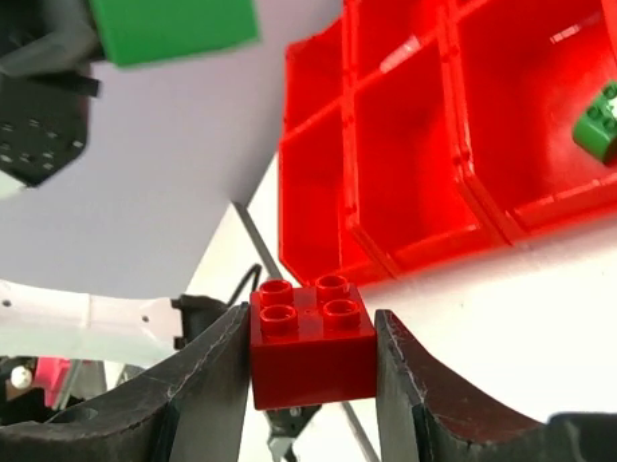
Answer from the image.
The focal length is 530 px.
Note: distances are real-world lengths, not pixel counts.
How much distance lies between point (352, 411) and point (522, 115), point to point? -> 32.3 cm.
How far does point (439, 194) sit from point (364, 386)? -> 37.3 cm.
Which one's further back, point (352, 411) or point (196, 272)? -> Point (196, 272).
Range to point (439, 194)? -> 48.5 cm.
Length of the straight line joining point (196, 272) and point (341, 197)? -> 38.8 cm.
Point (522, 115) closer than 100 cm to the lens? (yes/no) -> Yes.
